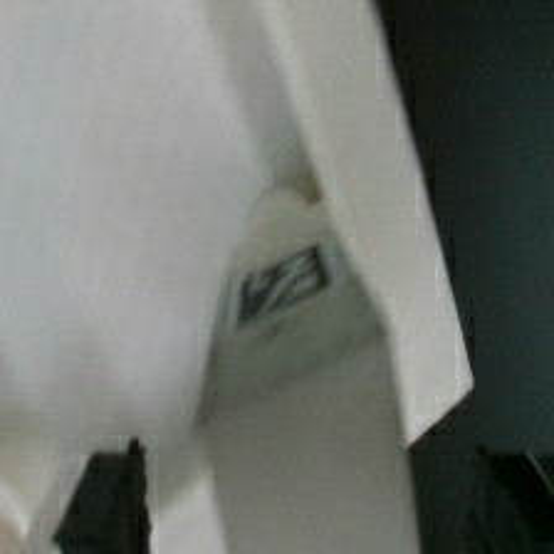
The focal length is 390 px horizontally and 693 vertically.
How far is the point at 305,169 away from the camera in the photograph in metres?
0.14

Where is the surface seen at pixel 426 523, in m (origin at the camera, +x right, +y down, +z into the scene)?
(0.063, 0.061, 0.171)

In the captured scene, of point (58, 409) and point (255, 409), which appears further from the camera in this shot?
point (58, 409)

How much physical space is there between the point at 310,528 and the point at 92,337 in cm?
11.5

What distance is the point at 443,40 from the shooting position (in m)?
0.14

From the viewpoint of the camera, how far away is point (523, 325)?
0.520 feet

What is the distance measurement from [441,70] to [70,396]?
156 millimetres

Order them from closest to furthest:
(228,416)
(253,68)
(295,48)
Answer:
(228,416) → (295,48) → (253,68)

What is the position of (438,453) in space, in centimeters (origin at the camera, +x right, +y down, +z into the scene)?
(6.7, 4.3, 16.6)

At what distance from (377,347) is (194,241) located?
9.8 cm

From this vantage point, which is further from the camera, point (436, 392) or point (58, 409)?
point (58, 409)

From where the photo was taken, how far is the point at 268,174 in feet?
0.47

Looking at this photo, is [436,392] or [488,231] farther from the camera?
[488,231]

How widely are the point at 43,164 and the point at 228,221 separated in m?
0.07

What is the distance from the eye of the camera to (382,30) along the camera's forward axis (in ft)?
0.45

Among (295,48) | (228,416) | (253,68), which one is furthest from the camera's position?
(253,68)

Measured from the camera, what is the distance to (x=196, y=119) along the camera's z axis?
0.14m

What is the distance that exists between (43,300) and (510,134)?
178 mm

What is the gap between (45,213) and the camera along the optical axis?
14.1 centimetres

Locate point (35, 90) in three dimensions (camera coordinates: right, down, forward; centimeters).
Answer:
(-8.4, -3.5, 13.4)

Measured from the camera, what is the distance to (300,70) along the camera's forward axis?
11.2cm

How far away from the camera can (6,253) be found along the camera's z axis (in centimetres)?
14.2
